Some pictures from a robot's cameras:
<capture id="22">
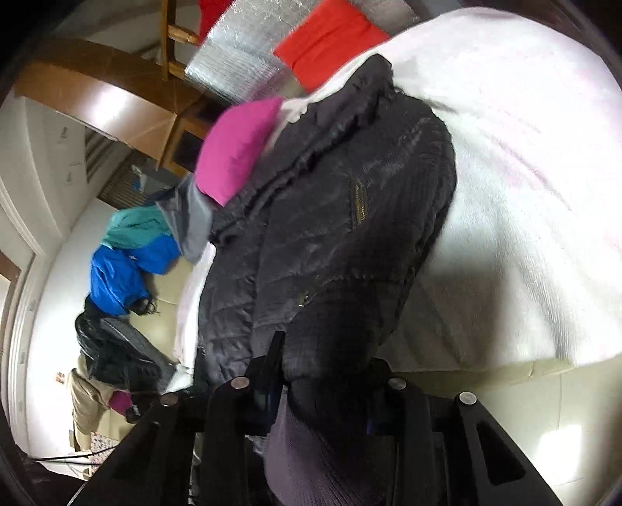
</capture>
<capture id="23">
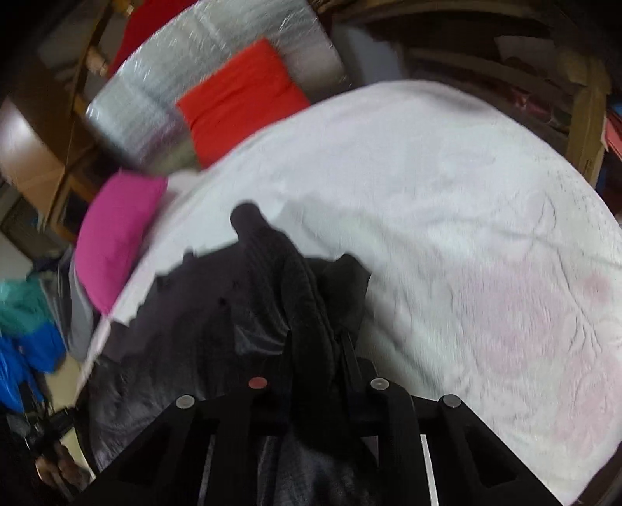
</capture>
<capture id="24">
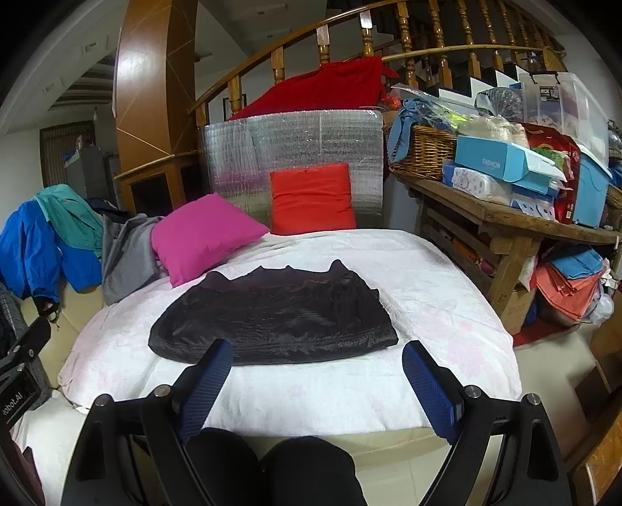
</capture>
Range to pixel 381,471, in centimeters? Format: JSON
{"answer_cm": 42.2}

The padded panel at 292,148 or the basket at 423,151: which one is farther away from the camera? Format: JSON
{"answer": "padded panel"}

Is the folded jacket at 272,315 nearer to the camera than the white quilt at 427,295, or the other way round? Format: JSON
{"answer": "folded jacket"}

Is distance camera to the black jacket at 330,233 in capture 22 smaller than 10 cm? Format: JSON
{"answer": false}

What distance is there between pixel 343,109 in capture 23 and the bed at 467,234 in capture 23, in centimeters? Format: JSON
{"answer_cm": 36.7}

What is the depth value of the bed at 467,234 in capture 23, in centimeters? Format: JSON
{"answer_cm": 15.6}

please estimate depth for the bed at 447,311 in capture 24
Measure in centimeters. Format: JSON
{"answer_cm": 54.4}

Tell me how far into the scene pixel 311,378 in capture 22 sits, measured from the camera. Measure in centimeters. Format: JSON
{"answer_cm": 9.1}

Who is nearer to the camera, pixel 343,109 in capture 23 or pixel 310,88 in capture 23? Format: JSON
{"answer": "pixel 343,109 in capture 23"}

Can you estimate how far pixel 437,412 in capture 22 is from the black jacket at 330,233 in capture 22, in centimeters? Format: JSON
{"answer_cm": 18.4}

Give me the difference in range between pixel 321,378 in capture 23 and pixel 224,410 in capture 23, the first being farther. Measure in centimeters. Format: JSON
{"answer_cm": 2.9}

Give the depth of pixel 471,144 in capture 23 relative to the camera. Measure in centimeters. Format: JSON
{"answer_cm": 20.0}

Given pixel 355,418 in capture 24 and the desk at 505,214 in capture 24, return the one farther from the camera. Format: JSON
{"answer": "desk at 505,214 in capture 24"}

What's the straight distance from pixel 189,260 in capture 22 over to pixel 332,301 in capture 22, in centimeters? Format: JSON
{"answer_cm": 89.9}

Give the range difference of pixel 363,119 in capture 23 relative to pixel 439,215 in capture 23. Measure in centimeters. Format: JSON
{"answer_cm": 14.6}

